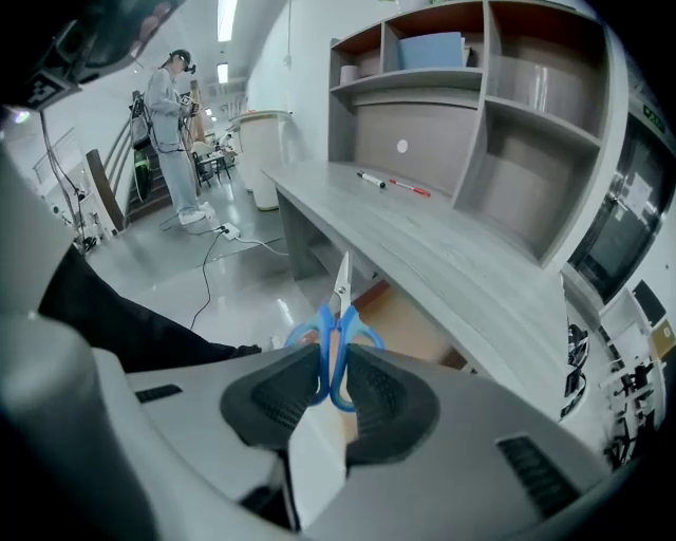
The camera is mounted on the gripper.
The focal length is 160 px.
From the lens, the red pen at (419, 191) is about 38.5 centimeters away.
The black marker at (370, 179) is at a depth of 41.9 centimeters.
The open drawer at (409, 317) lies at roughly 25.8 centimeters from the camera.
Looking through the camera, the spot at pixel (332, 226) is about 23.0 centimeters away.
Relative to the camera, the spot at pixel (240, 219) sits at a depth of 116.8 centimeters.
In camera coordinates, the spot at pixel (405, 191) has a depth of 38.6 centimeters.
The camera is separated from the spot at pixel (362, 248) by 19.1 centimeters.
